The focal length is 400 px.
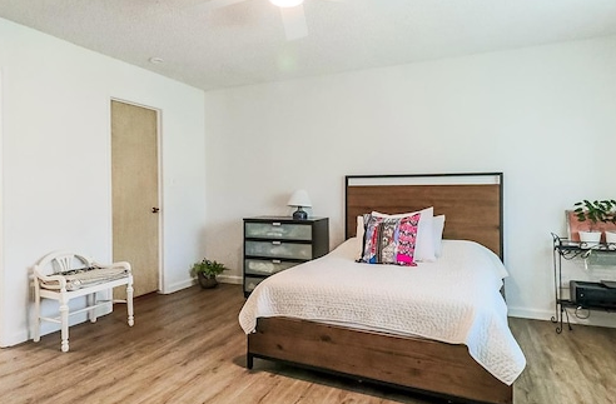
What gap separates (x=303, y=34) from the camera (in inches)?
108

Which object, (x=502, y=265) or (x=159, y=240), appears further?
(x=159, y=240)

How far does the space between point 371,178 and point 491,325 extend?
8.21 feet

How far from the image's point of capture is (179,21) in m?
3.10

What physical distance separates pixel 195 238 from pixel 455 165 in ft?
10.5

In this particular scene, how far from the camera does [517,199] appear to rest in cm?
388

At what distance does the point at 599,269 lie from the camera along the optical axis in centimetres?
363

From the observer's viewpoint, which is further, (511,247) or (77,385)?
(511,247)

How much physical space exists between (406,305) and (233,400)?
1104mm

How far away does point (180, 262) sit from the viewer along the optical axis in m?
4.87

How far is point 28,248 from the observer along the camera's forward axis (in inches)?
123

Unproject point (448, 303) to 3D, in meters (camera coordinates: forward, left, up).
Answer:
(2.16, -0.74, -0.53)

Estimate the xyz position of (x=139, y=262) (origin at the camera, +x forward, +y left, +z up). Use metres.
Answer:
(4.41, 1.89, -0.68)

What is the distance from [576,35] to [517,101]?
0.65m

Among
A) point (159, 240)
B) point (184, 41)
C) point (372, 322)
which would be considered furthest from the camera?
point (159, 240)

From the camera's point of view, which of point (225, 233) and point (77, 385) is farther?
point (225, 233)

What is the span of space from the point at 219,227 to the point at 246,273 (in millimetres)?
969

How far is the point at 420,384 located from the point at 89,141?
3374mm

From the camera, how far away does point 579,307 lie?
11.0 ft

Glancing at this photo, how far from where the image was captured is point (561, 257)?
372 cm

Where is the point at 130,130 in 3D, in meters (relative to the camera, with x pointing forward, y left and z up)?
(4.30, 1.93, 0.78)

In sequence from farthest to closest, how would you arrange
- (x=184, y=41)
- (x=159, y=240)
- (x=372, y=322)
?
(x=159, y=240), (x=184, y=41), (x=372, y=322)

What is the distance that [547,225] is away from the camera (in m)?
3.79
